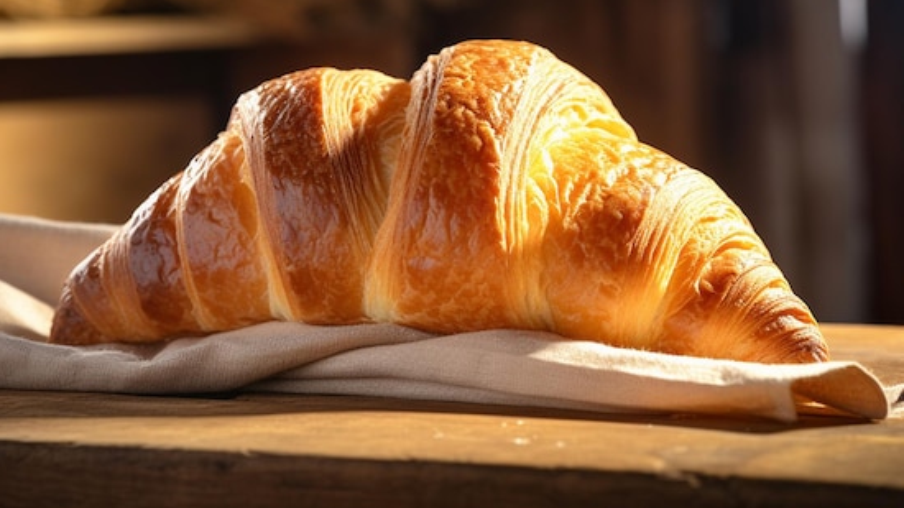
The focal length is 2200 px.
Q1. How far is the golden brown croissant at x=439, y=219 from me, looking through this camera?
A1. 44.9cm

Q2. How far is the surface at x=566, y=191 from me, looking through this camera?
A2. 45.3cm

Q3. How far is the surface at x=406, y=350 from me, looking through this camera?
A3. 44.9cm

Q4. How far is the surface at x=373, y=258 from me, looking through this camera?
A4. 45.7cm

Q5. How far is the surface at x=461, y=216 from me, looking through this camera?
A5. 44.8cm

